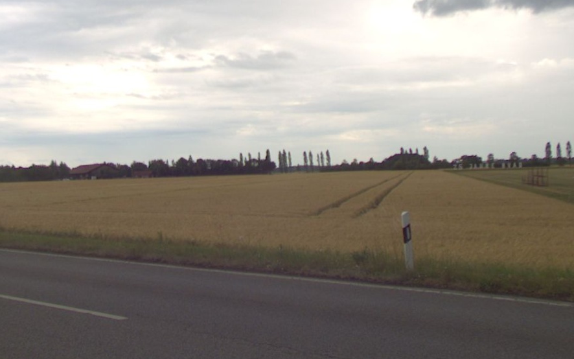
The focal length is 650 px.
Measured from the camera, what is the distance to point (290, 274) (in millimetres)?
10929

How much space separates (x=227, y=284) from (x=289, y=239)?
26.2 feet

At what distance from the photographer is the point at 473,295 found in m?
8.94

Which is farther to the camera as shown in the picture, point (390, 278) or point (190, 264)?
point (190, 264)

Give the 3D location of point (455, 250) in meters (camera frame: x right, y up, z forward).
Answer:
(3.75, -1.57, 15.33)

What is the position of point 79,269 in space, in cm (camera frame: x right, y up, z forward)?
(-394, -167, 1185)

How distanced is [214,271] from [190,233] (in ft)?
26.5

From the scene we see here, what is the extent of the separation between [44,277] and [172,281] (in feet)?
7.81

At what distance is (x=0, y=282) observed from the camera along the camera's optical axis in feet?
32.6

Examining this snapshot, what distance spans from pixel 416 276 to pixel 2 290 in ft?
20.4

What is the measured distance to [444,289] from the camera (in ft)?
30.8

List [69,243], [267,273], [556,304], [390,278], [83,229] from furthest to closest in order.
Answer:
[83,229] → [69,243] → [267,273] → [390,278] → [556,304]

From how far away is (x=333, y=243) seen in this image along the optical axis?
17181mm

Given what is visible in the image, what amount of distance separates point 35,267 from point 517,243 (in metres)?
11.5

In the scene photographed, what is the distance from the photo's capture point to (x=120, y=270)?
11644mm

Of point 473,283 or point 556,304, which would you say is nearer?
point 556,304

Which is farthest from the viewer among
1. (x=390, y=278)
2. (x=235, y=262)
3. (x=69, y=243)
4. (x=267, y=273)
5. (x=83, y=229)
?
(x=83, y=229)

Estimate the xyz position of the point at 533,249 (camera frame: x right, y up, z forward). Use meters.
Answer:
(5.22, -1.47, 14.82)

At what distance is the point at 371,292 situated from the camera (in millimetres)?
9154

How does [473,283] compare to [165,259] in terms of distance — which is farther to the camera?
[165,259]

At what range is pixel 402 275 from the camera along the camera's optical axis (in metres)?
10.0

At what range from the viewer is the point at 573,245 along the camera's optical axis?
628 inches

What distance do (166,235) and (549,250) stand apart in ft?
32.6
